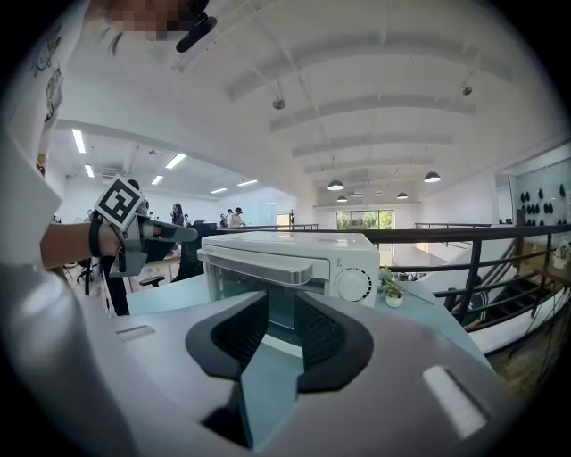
Query: handle bar visible? Return a boolean.
Result: true
Query: How far from the camera would you say the dial at (354, 285) is? (in millimeters) Number only.
Result: 168
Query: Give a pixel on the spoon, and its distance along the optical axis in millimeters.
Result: no spoon in view
